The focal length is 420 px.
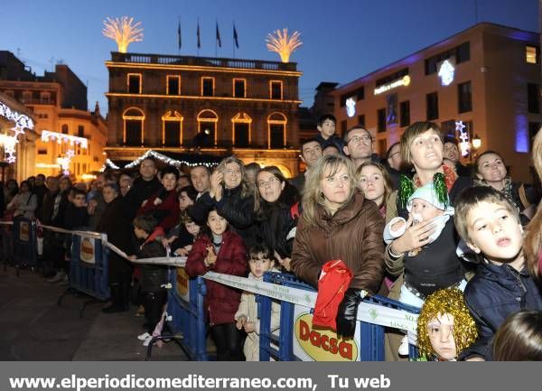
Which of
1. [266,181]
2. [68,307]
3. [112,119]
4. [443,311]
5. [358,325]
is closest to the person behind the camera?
[443,311]

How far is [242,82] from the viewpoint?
44188 mm

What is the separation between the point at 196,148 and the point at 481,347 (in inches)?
1006

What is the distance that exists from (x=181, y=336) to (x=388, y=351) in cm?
309

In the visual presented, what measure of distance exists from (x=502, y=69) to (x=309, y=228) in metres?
29.0

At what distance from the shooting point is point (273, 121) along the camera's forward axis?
4462 centimetres

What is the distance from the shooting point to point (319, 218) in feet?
10.1

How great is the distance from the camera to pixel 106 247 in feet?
24.2

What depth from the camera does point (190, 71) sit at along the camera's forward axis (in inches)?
1677

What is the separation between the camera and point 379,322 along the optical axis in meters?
2.50

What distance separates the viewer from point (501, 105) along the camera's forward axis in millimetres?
26781

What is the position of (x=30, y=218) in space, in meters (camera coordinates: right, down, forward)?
(-6.56, 0.62, 11.42)

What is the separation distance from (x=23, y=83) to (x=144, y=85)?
21998mm

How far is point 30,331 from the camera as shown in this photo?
20.7 ft

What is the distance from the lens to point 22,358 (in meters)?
5.23

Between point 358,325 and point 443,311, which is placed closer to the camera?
point 443,311

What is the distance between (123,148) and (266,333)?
40.2m

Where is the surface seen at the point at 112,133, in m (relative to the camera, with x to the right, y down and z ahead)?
(-15.33, -6.03, 40.53)

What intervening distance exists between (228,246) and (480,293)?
2740mm

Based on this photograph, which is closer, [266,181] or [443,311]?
[443,311]

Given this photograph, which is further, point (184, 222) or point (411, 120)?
point (411, 120)

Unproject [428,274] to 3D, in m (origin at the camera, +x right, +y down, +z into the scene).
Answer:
(0.96, 0.48, 2.56)

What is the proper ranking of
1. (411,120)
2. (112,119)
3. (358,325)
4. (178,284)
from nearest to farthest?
(358,325)
(178,284)
(411,120)
(112,119)
